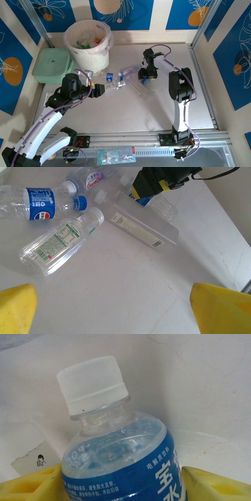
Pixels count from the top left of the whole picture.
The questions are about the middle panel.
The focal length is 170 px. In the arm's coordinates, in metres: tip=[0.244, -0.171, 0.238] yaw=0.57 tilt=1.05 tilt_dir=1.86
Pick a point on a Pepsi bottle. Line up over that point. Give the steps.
Pepsi bottle: at (35, 203)
Spot straight below the gripper: (52, 316)
Offset right in the image ≈ -0.061 m
Offset up in the image ≈ 0.161 m
Image right, in the arm's axes = (cos(yaw), sin(yaw)) = (cos(0.57), sin(0.57)) = (0.842, 0.540)
Image up, in the arm's axes = (-sin(yaw), cos(yaw)) = (-0.540, 0.842)
Move = offset right × image right + offset up × image up = -0.061 × (0.842, 0.540) + 0.161 × (-0.540, 0.842) = (-0.138, 0.103) m
Target = tip + move = (0.244, -0.171) + (-0.138, 0.103) = (0.106, -0.068) m
Length of the move = √((-0.138)² + 0.103²) = 0.172 m
Already lined up (within 0.02 m)? 0.172 ≥ 0.02, so no
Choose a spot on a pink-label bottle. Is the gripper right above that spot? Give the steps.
Pink-label bottle: at (95, 173)
Spot straight below the gripper: (52, 316)
Offset right in the image ≈ 0.037 m
Offset up in the image ≈ 0.273 m
Image right, in the arm's axes = (cos(yaw), sin(yaw)) = (cos(0.57), sin(0.57)) = (0.842, 0.540)
Image up, in the arm's axes = (-sin(yaw), cos(yaw)) = (-0.540, 0.842)
Move = offset right × image right + offset up × image up = 0.037 × (0.842, 0.540) + 0.273 × (-0.540, 0.842) = (-0.116, 0.250) m
Target = tip + move = (0.244, -0.171) + (-0.116, 0.250) = (0.128, 0.079) m
Length of the move = √((-0.116)² + 0.250²) = 0.276 m
Lined up (within 0.02 m)? 0.276 ≥ 0.02, so no
